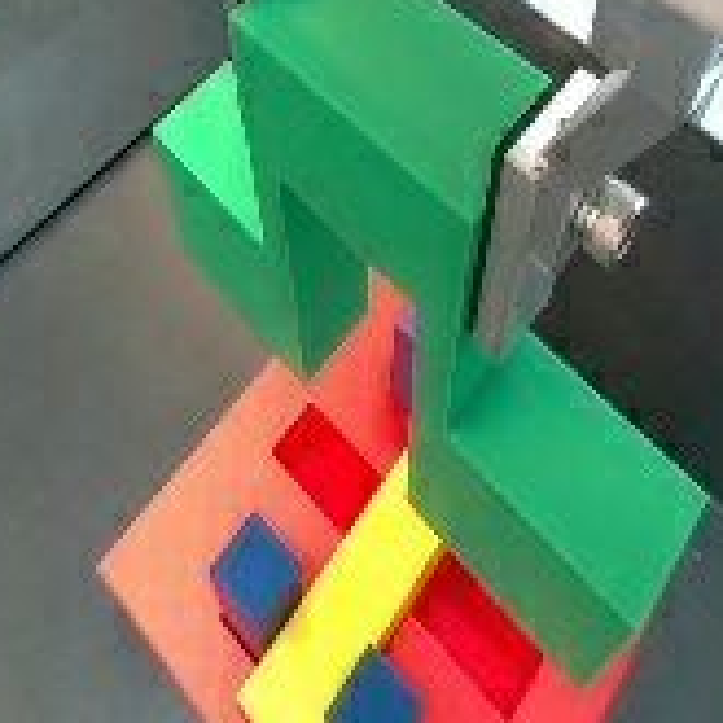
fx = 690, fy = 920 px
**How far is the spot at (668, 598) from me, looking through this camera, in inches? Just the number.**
16.5

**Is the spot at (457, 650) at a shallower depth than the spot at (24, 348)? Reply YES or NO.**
YES

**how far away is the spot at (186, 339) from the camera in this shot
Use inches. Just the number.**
18.9

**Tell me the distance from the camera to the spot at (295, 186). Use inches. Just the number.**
6.0

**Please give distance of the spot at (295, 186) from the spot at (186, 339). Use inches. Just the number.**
13.5

